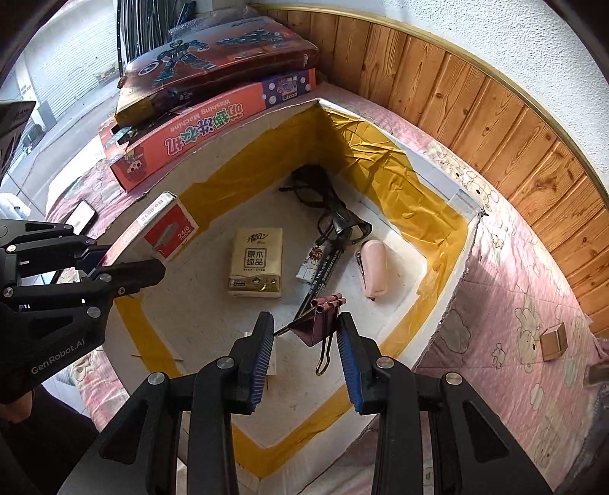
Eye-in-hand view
Of the spot at pixel column 276, row 445 and the spot at pixel column 193, row 307, which sits deeper in the scene?
[1] the spot at pixel column 193, row 307 [2] the spot at pixel column 276, row 445
[1] the spot at pixel column 193, row 307
I need to know if the spot at pixel column 169, row 353 is closer than 8 centimetres to the camera.
[1] No [2] Yes
[1] No
How far is the spot at pixel column 275, row 411 away from the spot at pixel column 169, row 353?
[1] 12 centimetres [2] 6 centimetres [3] 3 centimetres [4] 22 centimetres
[1] 12 centimetres
So is the spot at pixel column 242, row 205 further from the camera than 10 centimetres, would you say?
[1] Yes [2] No
[1] Yes
Is the spot at pixel column 237, row 112 nearer than 70 centimetres to the camera or not?
[1] Yes [2] No
[1] Yes
